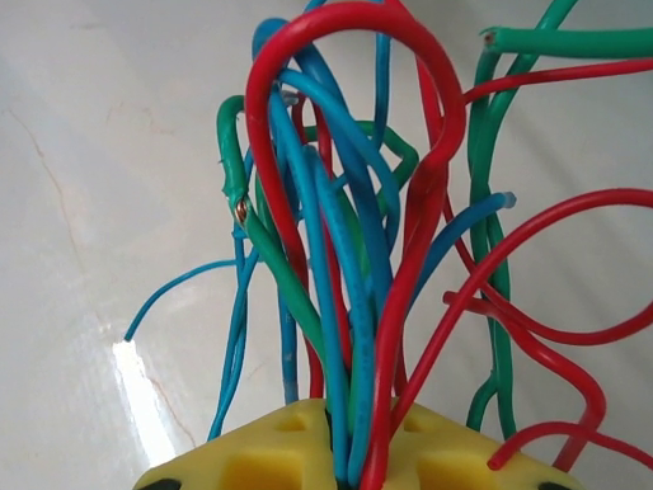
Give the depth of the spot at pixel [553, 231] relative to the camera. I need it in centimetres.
I'd say 17.7cm.

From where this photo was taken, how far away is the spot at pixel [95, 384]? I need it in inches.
Around 7.2in.

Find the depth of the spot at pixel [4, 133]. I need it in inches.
9.4in, roughly.

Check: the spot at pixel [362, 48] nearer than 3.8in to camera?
no

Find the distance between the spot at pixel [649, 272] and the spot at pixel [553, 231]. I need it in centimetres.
Looks like 3.4cm.

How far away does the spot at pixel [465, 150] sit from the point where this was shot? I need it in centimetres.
Roughly 19.6cm from the viewpoint.

